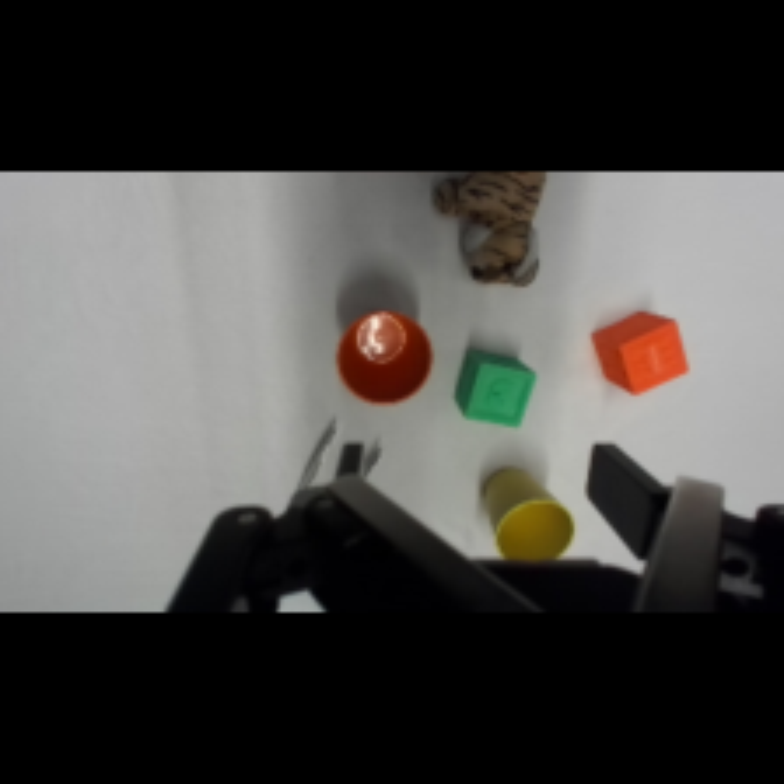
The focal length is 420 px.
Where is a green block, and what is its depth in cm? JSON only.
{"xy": [491, 386], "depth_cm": 39.6}
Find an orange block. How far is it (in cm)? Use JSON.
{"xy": [642, 351], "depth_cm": 39.3}
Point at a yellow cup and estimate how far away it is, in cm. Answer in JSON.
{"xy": [530, 523], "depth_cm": 47.1}
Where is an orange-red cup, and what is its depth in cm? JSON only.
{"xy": [386, 358], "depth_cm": 42.1}
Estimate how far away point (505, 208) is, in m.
0.345
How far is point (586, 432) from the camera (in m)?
0.473
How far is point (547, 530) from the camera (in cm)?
45.1
